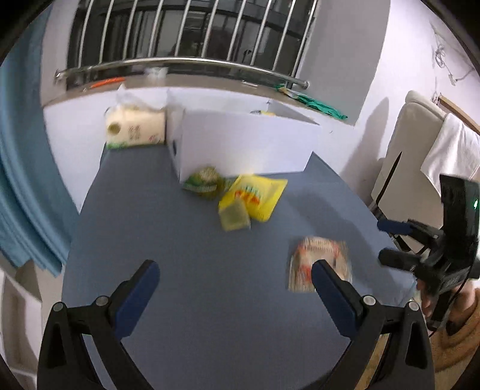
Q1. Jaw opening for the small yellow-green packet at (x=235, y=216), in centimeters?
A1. Approximately 3.6 cm.

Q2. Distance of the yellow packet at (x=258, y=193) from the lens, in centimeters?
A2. Approximately 25.7 cm.

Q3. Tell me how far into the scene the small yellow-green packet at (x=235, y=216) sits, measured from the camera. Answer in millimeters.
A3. Approximately 227 mm.

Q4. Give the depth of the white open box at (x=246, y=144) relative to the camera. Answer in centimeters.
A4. Approximately 28.7 cm.

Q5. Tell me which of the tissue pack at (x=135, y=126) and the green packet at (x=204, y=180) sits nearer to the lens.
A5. The green packet.

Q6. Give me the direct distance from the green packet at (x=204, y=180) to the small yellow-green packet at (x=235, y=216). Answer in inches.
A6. Approximately 2.7 in.

